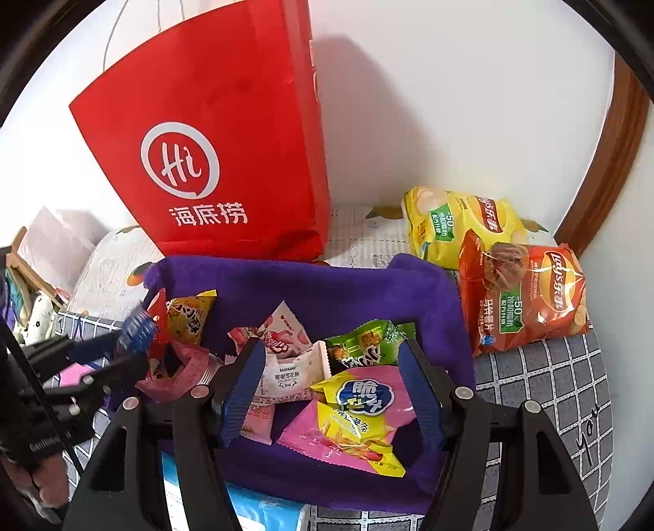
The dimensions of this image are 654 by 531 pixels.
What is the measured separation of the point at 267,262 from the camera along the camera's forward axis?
0.252m

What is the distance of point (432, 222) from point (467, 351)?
13.9cm

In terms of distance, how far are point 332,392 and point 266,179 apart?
0.558 ft

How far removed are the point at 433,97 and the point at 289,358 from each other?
0.316 metres

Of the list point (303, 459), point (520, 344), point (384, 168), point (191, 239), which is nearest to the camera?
point (303, 459)

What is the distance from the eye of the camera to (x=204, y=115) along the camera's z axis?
0.447ft

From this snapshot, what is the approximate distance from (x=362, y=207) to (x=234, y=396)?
31.9cm

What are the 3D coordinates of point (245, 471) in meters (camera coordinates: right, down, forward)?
(-0.073, 0.164, 0.157)

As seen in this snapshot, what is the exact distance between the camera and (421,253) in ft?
0.820

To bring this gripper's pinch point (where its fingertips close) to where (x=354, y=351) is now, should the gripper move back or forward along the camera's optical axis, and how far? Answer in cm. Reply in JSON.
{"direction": "forward", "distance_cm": 5.6}

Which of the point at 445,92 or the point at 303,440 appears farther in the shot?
the point at 445,92

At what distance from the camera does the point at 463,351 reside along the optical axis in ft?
0.598

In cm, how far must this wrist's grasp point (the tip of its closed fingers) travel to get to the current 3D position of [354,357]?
6.6

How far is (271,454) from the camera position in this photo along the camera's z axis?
0.560 ft

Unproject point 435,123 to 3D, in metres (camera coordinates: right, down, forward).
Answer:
(0.126, -0.189, 0.245)

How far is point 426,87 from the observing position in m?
0.209

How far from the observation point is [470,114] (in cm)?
22.6

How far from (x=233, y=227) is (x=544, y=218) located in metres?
0.511

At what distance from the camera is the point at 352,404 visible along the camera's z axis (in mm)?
146

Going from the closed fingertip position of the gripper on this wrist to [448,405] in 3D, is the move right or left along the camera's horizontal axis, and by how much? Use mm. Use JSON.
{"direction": "right", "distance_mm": 36}

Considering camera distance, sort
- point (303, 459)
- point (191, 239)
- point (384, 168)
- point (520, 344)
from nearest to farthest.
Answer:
point (303, 459) < point (520, 344) < point (191, 239) < point (384, 168)

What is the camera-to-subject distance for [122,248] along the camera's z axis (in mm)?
346

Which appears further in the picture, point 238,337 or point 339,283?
point 339,283

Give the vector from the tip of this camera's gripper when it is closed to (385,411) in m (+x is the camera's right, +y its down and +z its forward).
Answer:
(0.032, 0.045, 0.007)

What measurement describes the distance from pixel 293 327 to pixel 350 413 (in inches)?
4.09

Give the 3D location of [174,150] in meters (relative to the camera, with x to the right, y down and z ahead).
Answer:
(-0.129, -0.105, 0.158)
